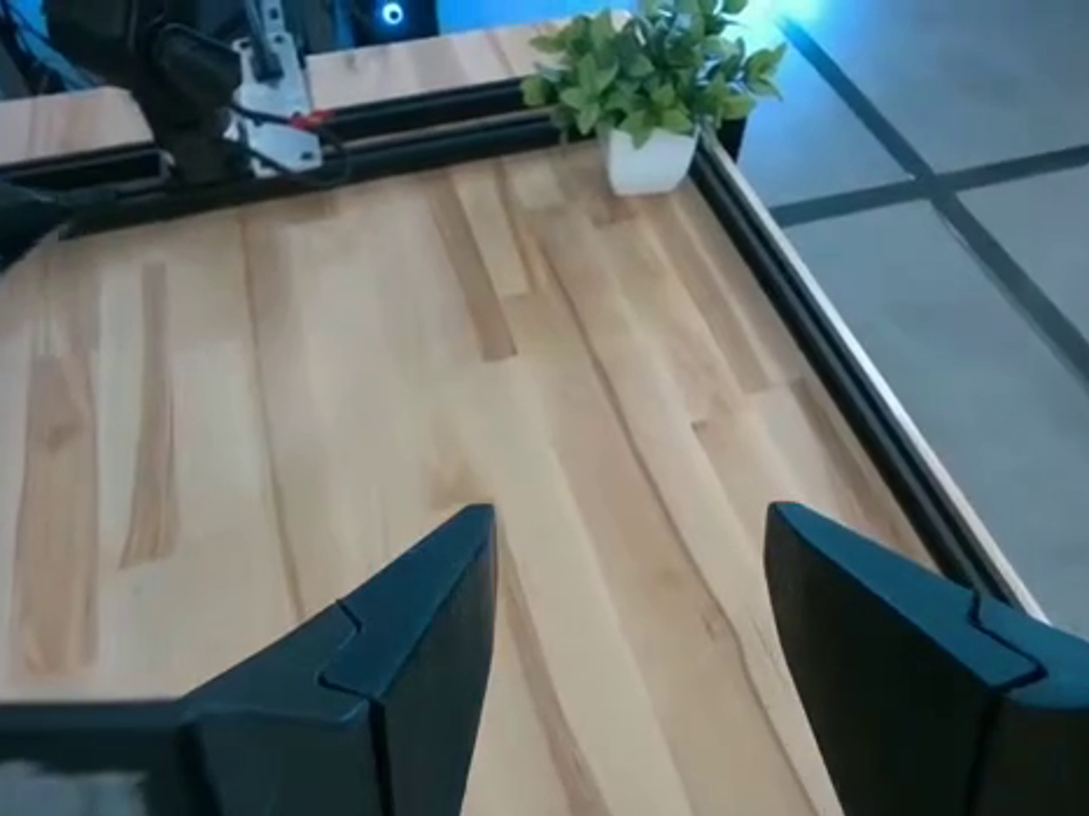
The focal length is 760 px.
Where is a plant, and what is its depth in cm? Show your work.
Location: (656, 73)
Edges: (525, 99), (746, 50)
Size in the image = sqrt((746 - 525)^2 + (99 - 50)^2) = 226 px
Actual size ≈ 16.0 cm
Depth = focal length * actual size / size in the image = 760 * 16.0 / 226 = 53.8 cm
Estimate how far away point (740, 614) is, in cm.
41.3
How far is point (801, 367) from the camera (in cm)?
51.0
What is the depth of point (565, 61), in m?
0.533
